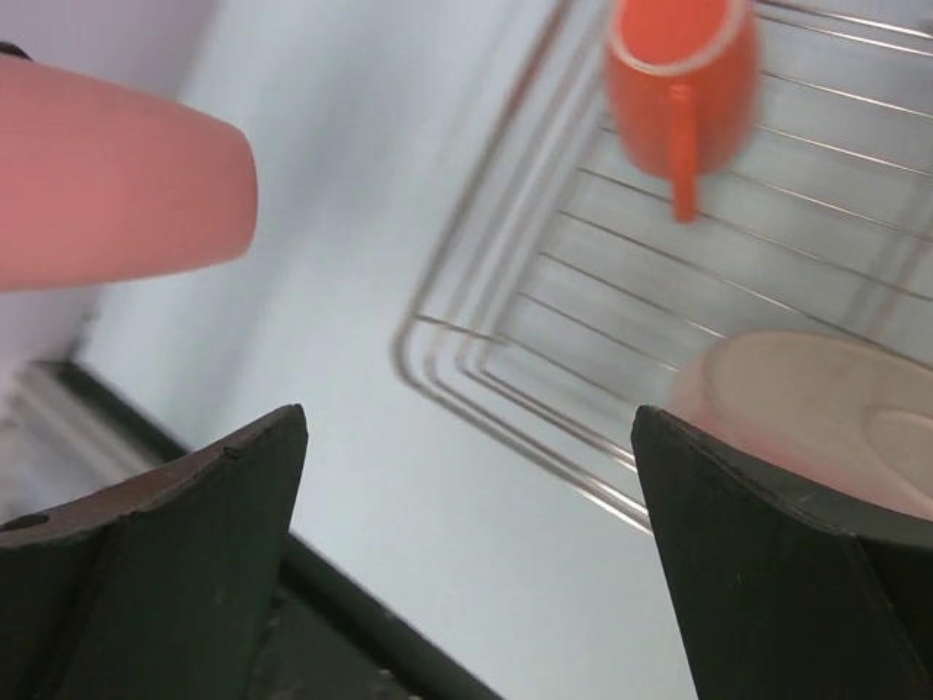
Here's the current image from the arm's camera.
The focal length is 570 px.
<question>Would moving right or moving left take the gripper toward the rack near x=564, y=299?</question>
<answer>right</answer>
<question>Using the rack near x=564, y=299 as the origin, is the cup up or down along the image's vertical axis?</question>
<answer>up</answer>
<question>In the frame, is the cup left or right of the gripper jaws?</question>
<answer>right</answer>
<question>If a person carried the cup to the rack near x=564, y=299, would they be moving it farther from the camera or closer to the camera?</question>
<answer>farther</answer>
